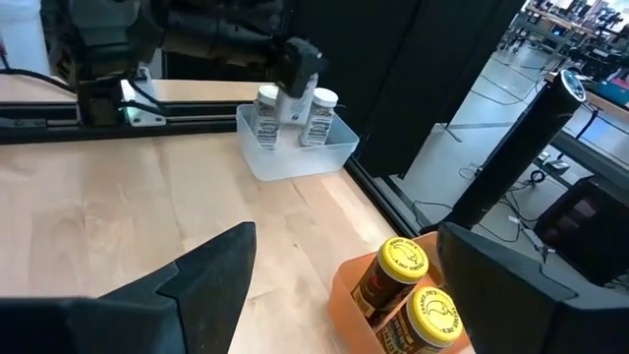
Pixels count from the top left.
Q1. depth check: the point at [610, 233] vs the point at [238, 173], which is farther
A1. the point at [610, 233]

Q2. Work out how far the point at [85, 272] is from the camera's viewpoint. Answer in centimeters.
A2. 32.0 centimetres

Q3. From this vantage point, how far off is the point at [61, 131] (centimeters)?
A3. 43.1 centimetres

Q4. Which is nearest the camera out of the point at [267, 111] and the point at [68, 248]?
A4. the point at [68, 248]

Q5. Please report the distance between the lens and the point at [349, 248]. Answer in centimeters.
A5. 44.7 centimetres

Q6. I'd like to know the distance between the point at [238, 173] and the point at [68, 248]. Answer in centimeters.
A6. 23.1 centimetres

